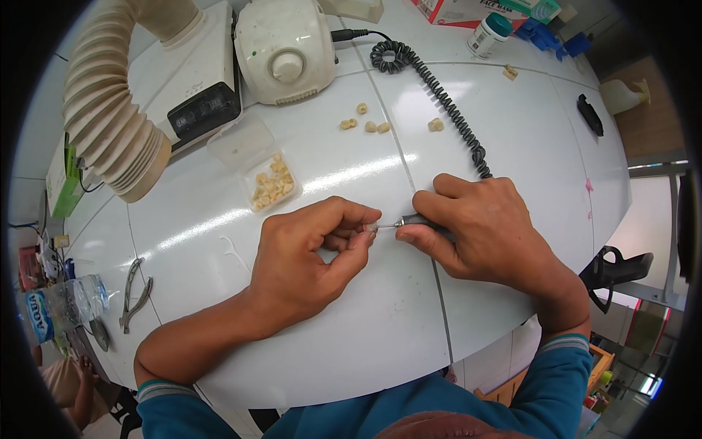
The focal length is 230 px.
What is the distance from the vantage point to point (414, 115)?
23.1cm

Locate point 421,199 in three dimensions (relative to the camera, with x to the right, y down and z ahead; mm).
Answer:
(65, -25, 202)

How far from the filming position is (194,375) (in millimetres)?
195

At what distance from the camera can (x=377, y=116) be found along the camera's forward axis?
0.748 ft

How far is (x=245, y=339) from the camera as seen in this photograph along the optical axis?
17.5cm

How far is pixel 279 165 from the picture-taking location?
0.218m

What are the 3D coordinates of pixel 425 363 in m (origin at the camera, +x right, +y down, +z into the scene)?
(0.099, 0.182, 0.248)

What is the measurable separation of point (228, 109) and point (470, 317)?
36.9 cm

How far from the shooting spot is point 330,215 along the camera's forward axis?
0.549 ft

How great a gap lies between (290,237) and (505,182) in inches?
7.86

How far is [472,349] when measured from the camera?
25.4 cm

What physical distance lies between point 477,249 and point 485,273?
2.6 cm

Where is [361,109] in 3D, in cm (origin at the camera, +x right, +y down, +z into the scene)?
(1.1, -12.9, 22.4)

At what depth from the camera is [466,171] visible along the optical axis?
0.235 meters

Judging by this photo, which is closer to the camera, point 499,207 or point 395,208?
point 499,207

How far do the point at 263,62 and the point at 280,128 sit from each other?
0.081m

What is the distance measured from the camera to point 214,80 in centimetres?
15.2

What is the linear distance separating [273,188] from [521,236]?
245 millimetres

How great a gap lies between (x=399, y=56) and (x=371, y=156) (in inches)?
5.35

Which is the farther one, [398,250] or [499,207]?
[398,250]
